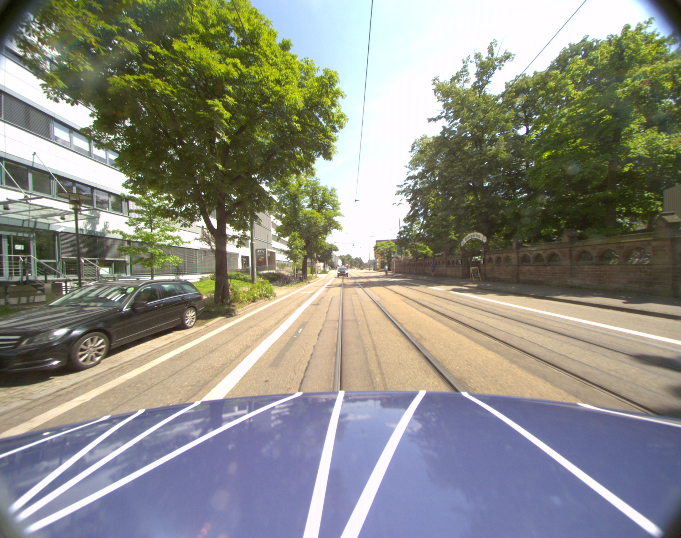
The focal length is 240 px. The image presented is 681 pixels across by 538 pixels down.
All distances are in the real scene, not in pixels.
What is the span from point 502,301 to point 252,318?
9.98m

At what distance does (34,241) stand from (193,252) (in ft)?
42.0

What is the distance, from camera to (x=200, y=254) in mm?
28241

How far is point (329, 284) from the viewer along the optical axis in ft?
76.5

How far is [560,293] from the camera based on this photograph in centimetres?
1092

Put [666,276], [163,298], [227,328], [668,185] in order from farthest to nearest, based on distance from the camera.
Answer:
[668,185] → [666,276] → [227,328] → [163,298]

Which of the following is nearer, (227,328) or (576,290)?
(227,328)

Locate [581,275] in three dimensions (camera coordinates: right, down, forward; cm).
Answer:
(1094, 17, 1092)

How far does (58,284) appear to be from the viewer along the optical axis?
11.2 m

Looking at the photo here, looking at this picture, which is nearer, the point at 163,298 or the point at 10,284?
the point at 163,298

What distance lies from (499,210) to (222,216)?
71.4 feet

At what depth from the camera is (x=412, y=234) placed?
4333cm

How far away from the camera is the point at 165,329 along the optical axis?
5.95 meters

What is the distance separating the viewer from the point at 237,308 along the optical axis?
393 inches

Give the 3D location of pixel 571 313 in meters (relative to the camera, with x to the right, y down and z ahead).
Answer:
(7.18, 1.29, 7.49)

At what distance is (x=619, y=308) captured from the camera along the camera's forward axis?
7567 millimetres

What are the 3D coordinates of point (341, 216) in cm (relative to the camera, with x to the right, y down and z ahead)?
(-8, -644, 2790)

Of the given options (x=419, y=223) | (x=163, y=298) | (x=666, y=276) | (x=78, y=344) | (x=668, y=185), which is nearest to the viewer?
(x=78, y=344)

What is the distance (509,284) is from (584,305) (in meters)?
7.70

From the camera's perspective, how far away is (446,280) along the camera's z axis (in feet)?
72.7

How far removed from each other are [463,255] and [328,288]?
12810 millimetres

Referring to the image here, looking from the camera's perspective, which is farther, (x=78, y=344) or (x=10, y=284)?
(x=10, y=284)

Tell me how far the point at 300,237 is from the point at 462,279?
723 inches
